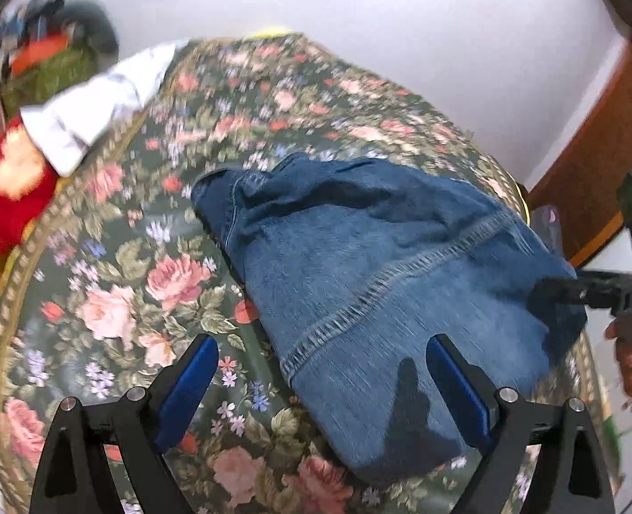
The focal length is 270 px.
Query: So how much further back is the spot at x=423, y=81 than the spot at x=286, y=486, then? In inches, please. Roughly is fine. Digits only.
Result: 42
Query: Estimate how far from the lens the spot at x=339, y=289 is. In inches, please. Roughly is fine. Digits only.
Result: 7
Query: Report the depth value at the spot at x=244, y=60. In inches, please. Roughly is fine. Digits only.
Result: 18
